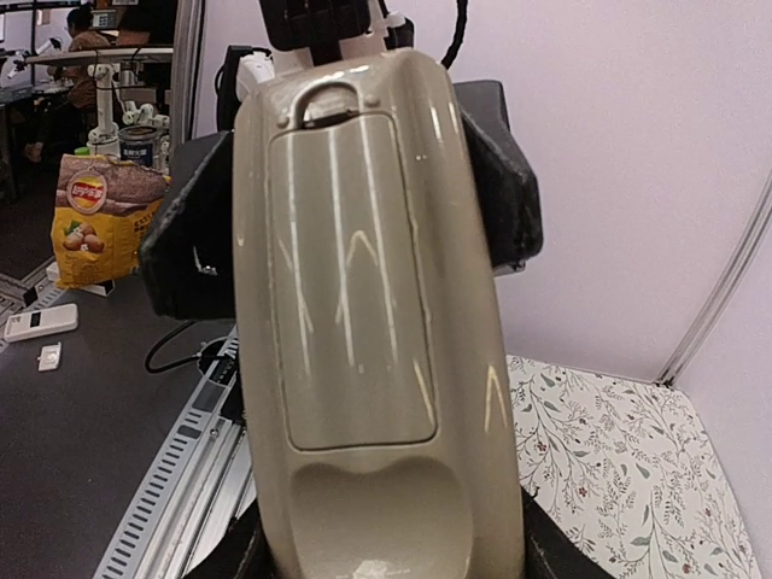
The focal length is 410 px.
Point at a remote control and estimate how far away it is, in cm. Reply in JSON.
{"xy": [362, 302], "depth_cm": 6.3}
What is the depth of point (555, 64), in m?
0.494
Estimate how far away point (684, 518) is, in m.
0.430
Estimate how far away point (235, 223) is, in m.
0.074
